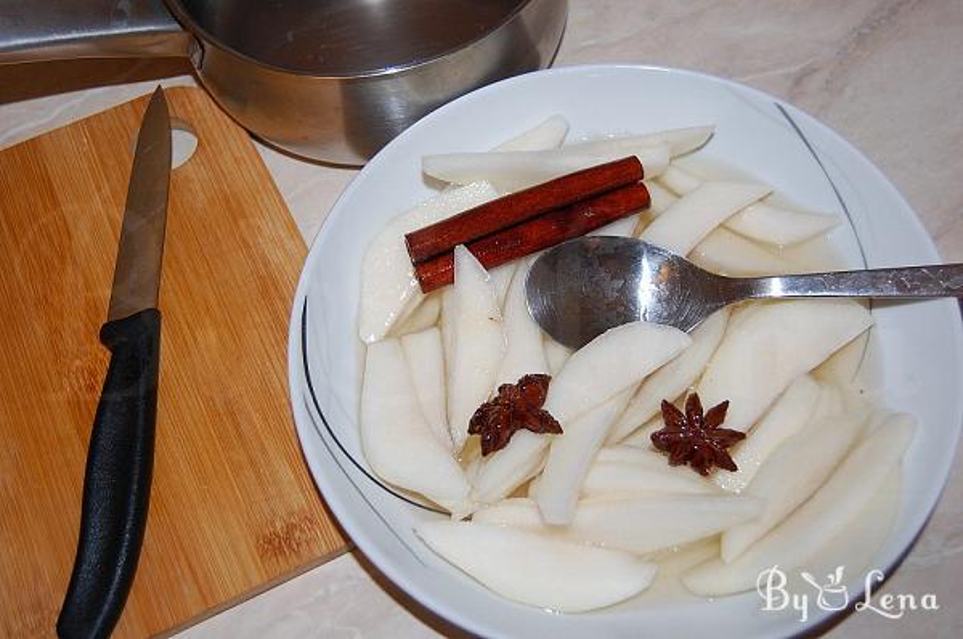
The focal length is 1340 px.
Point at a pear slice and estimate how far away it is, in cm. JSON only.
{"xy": [631, 519], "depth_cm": 39.3}
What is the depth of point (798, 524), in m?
0.388
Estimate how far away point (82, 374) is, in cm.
47.3
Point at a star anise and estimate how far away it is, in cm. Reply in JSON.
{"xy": [514, 413], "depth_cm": 40.3}
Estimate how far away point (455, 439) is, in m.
0.421
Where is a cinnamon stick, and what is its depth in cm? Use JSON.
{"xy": [520, 207], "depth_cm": 44.6}
